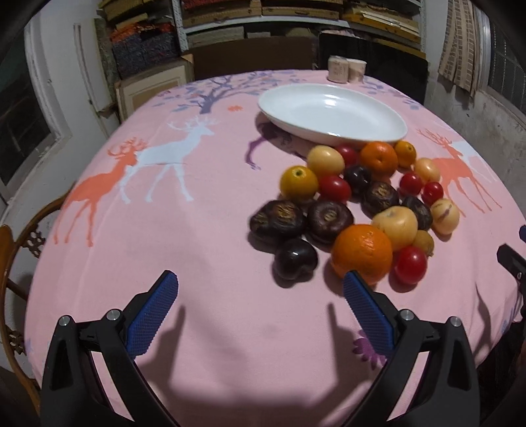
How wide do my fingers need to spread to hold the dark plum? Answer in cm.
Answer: 3.1 centimeters
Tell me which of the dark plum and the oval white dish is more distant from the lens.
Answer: The oval white dish
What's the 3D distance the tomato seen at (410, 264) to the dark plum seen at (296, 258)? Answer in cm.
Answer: 8.9 centimeters
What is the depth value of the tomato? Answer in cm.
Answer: 11.6 centimeters
